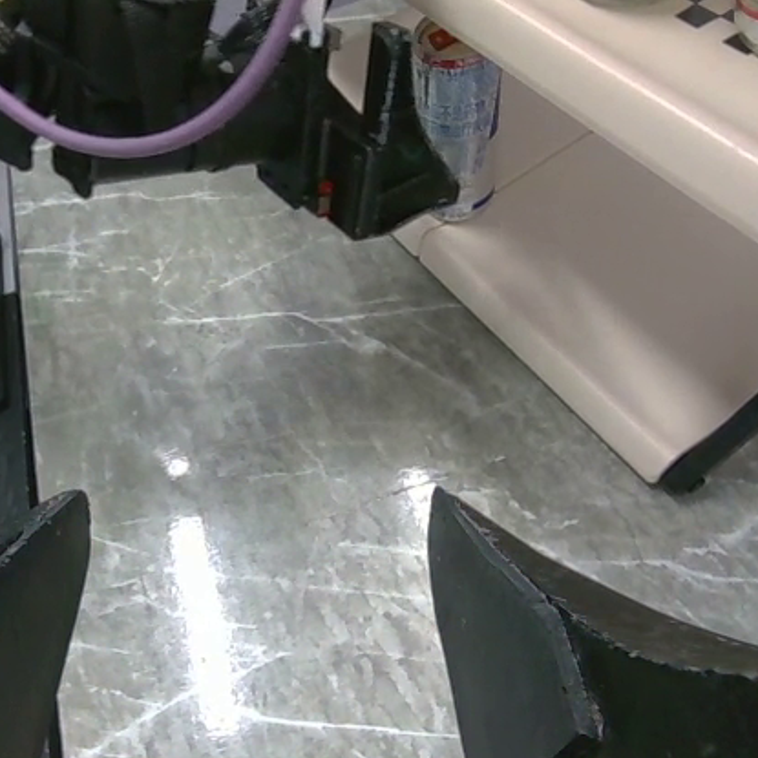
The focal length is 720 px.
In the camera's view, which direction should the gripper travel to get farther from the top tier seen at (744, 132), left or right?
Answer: left
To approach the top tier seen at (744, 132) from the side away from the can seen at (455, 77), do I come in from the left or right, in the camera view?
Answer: right
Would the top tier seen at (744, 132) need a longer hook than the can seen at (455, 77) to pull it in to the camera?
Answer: no
